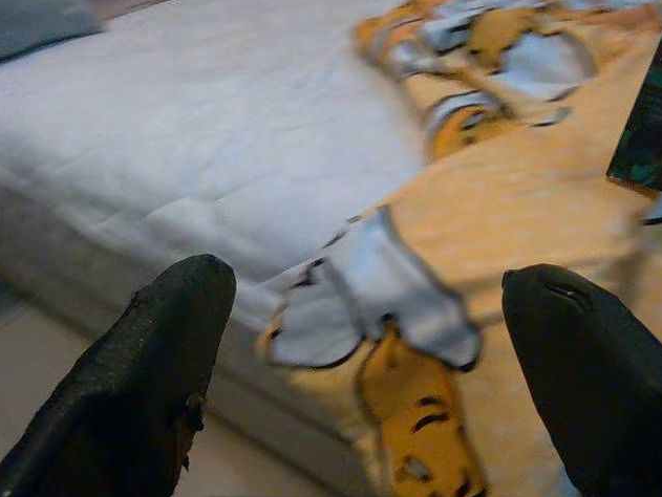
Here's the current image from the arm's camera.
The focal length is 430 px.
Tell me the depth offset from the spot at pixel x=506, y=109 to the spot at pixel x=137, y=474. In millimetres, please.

approximately -371 mm

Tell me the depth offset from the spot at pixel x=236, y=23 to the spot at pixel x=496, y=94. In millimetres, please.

approximately -489 mm

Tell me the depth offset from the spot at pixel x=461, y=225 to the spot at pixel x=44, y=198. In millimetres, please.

approximately 307 mm

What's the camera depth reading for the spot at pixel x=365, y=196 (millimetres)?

approximately 416 mm

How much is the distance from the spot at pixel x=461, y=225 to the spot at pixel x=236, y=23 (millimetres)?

approximately 830 mm

